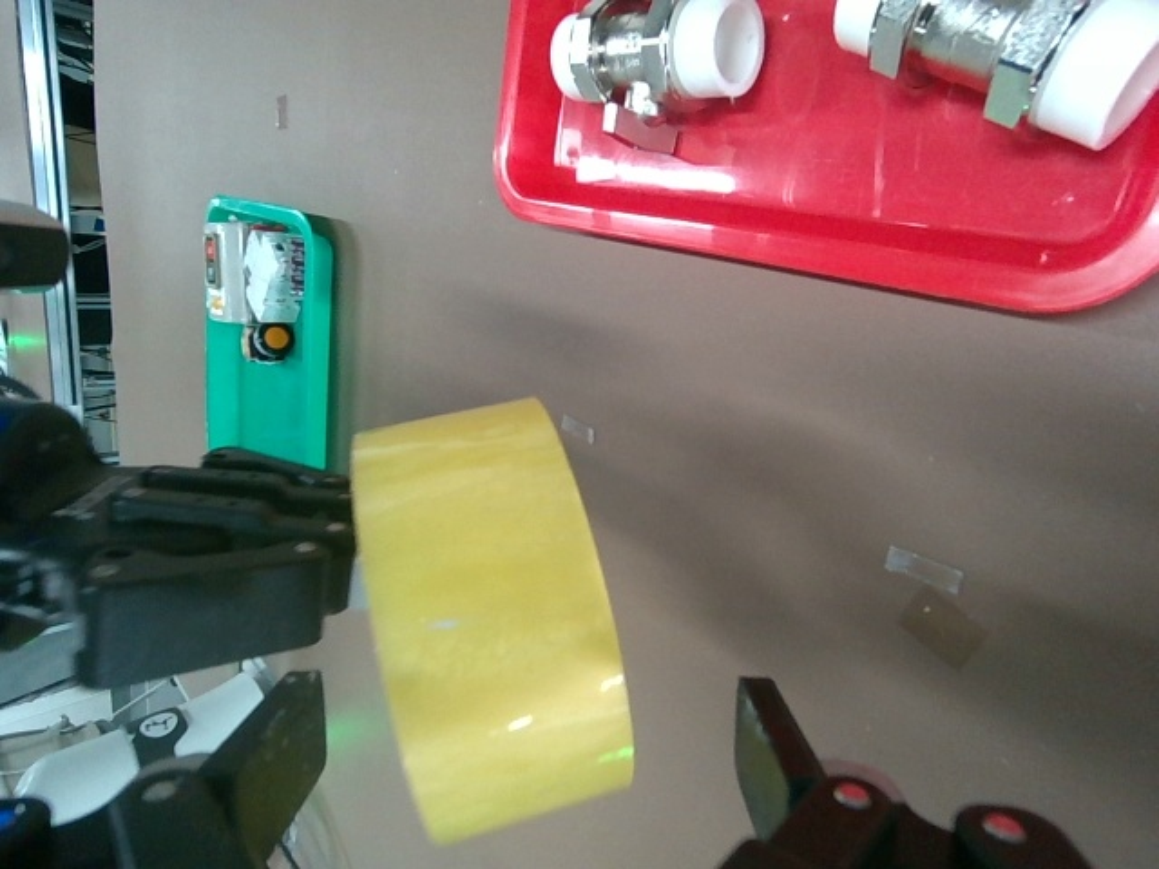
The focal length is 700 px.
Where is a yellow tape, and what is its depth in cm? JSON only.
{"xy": [500, 665], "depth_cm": 16.9}
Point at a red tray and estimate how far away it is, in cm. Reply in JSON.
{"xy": [842, 172], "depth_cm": 29.7}
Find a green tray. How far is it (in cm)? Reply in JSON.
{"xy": [267, 408], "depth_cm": 76.3}
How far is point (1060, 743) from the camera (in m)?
0.267
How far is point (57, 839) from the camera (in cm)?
10.2
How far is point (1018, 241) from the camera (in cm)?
25.2
